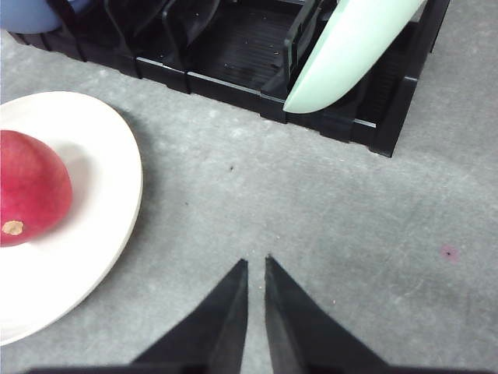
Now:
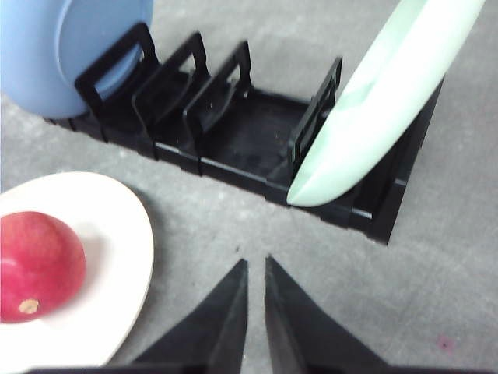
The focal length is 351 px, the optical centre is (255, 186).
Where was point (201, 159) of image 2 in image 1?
[187, 73]
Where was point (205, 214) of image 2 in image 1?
[196, 133]
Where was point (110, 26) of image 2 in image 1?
out of view
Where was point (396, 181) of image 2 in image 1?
[405, 78]
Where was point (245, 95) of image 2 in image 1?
[234, 1]
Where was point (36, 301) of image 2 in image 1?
[20, 223]
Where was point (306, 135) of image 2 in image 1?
[304, 39]
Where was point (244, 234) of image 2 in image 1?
[238, 152]
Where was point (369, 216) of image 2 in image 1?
[373, 126]
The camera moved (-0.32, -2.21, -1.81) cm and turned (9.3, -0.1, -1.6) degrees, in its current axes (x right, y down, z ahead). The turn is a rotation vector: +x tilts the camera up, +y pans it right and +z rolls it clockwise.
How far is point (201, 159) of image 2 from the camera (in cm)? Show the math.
In image 1: (187, 73)
Lens distortion: small
Without the rotation = (187, 73) rotated by (-9.3, 0.1, 1.6) degrees = (192, 132)
Disparity in y = 132 - 159 = -27 px
Pixels from centre = 132 - 186 = -54 px
Depth = (focal length * move down - pixels from centre * move ahead) / disparity = (351 * (-2.21) - (-54) * (-1.81)) / (-27) = (-775.71 - 97.74) / (-27) = -873.45 / (-27) = 32.4 cm
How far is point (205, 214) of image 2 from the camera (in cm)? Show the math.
In image 1: (196, 133)
Lens distortion: small
Without the rotation = (196, 133) rotated by (-9.3, 0.1, 1.6) degrees = (198, 189)
Disparity in y = 189 - 214 = -25 px
Pixels from centre = 189 - 186 = 3 px
Depth = (focal length * move down - pixels from centre * move ahead) / disparity = (351 * (-2.21) - 3 * (-1.81)) / (-25) = (-775.71 - (-5.43)) / (-25) = -770.28 / (-25) = 30.8 cm
